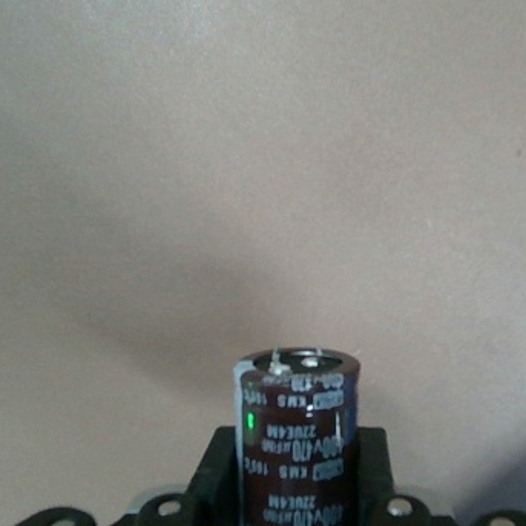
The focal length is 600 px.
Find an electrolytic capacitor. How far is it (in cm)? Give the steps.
Location: (295, 393)
Opposite edges: (239, 461), (356, 461)
Span in pixels = 356 - 239 = 117 px
True span ~ 2.6 cm
Depth = focal length * true span / span in pixels = 600 * 2.6 / 117 = 13.3 cm
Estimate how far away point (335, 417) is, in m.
0.13
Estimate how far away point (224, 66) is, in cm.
19.7
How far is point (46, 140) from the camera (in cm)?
19.6
